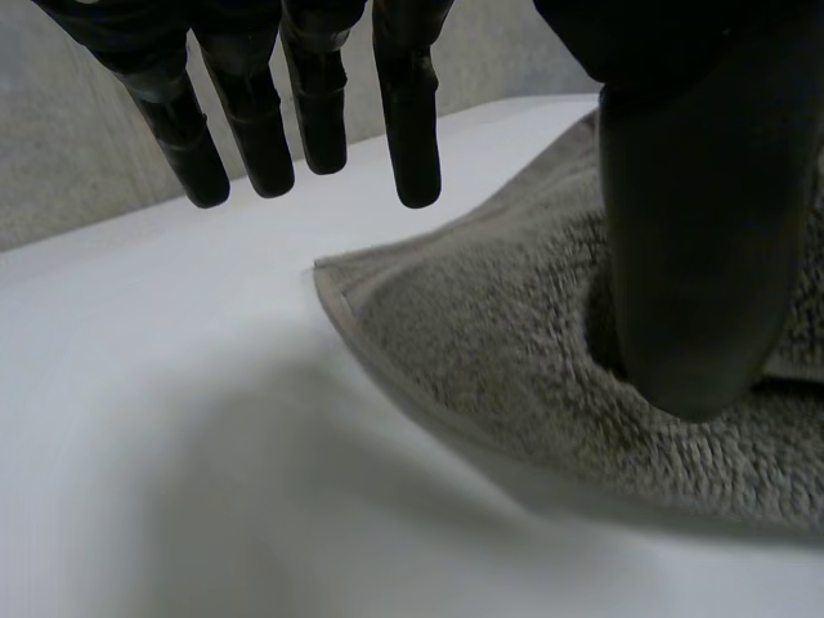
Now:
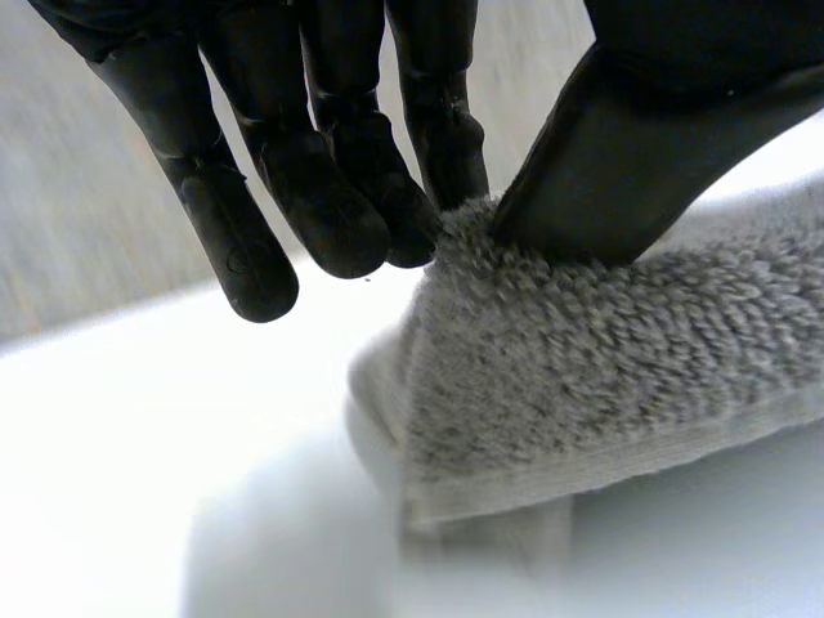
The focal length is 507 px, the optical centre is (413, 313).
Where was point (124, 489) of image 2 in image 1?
out of view
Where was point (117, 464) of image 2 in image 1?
out of view
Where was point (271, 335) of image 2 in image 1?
out of view
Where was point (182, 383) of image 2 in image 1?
out of view
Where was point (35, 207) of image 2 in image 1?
out of view
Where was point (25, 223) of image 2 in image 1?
out of view
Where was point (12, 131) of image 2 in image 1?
out of view
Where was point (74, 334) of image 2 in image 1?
out of view
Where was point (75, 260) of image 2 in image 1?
out of view
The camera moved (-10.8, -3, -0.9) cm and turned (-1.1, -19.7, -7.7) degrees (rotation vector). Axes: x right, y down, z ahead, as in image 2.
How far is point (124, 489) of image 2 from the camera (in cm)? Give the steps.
Same point in image 1: out of view, so can't triangulate
Depth by eye ~ 26.8 cm
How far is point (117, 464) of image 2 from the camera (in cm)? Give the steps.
Same point in image 1: out of view, so can't triangulate
Depth by eye ~ 28.9 cm
